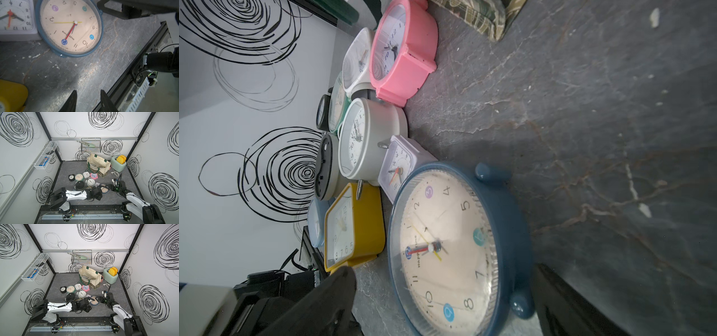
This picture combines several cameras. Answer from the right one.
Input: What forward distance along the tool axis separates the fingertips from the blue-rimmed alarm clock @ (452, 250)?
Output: Looks like 3.3 centimetres.
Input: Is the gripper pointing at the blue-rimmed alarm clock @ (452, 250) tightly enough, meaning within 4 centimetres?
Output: Yes.
